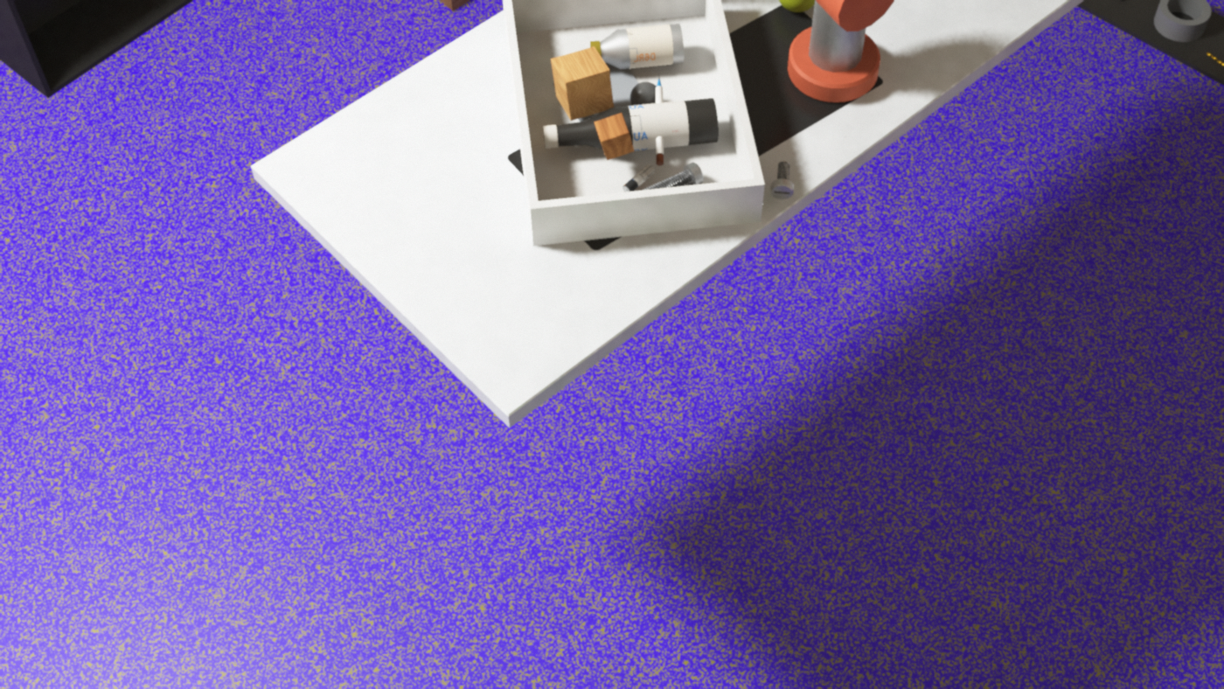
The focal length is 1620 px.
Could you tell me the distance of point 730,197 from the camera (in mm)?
2076

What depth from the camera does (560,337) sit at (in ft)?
6.635

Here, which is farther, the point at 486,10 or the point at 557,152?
the point at 486,10

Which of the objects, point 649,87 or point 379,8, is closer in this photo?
point 649,87

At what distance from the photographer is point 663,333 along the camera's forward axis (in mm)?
3064

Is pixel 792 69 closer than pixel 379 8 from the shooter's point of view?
Yes

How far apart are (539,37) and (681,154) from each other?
299 millimetres

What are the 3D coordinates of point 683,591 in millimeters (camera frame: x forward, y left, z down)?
(2755, -121, 420)

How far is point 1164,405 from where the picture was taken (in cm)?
296.1

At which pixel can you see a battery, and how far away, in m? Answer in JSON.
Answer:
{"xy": [638, 178], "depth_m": 2.148}

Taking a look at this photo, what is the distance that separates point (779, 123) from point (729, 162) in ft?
0.332

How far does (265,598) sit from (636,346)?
82.0cm

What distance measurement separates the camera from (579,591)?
2757 millimetres

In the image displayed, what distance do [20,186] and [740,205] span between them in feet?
5.975

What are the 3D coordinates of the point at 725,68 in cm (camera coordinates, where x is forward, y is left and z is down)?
(221.2, -15.4, -37.6)

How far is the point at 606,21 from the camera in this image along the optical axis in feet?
7.645

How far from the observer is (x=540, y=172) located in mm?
2174

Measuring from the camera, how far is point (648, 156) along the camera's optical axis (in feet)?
7.180
